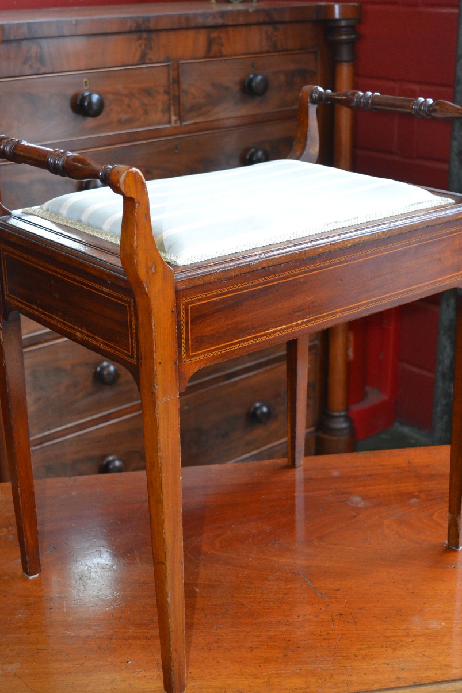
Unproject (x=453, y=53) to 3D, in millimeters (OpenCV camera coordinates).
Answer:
(485, -639, 2007)

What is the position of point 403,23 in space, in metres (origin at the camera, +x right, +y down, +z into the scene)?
(0.39, -0.74, 2.10)

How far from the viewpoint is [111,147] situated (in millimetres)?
1690

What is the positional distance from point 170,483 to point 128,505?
1.71ft

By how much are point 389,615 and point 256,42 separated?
1159 mm

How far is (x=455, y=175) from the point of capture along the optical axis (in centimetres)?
202

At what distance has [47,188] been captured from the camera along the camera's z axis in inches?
64.2

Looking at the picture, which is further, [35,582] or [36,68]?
[36,68]

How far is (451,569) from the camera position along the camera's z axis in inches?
50.8

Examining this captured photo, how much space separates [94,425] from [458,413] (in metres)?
0.80

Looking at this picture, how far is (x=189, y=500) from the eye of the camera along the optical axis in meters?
1.48

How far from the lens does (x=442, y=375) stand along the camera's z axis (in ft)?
7.16

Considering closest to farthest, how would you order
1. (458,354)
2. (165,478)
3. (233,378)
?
(165,478) < (458,354) < (233,378)

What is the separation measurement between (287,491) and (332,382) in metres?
0.74

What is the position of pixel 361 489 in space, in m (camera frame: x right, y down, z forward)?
(0.21, 0.23, 1.51)

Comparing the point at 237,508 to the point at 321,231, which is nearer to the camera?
the point at 321,231

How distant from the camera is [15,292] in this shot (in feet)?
3.76

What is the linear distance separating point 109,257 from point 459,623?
647 mm

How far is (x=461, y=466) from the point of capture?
130cm

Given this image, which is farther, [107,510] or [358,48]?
[358,48]

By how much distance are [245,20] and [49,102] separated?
45cm

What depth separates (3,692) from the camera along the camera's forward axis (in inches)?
42.2

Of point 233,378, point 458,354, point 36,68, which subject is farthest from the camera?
point 233,378
